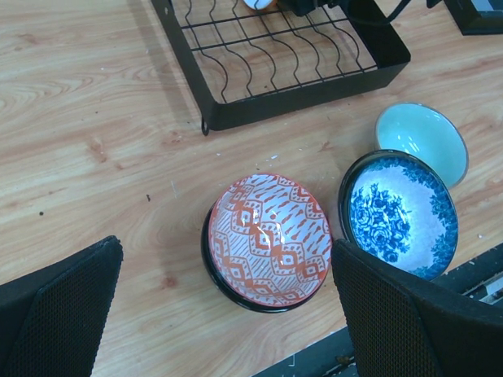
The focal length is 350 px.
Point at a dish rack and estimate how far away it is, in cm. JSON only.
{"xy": [272, 63], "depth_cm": 49.5}
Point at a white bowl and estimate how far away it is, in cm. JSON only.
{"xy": [415, 130], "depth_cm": 44.1}
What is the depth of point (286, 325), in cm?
36.7
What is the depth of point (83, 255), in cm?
11.7
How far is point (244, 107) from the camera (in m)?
0.38
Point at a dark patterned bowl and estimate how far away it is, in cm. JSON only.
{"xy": [396, 209], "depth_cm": 37.0}
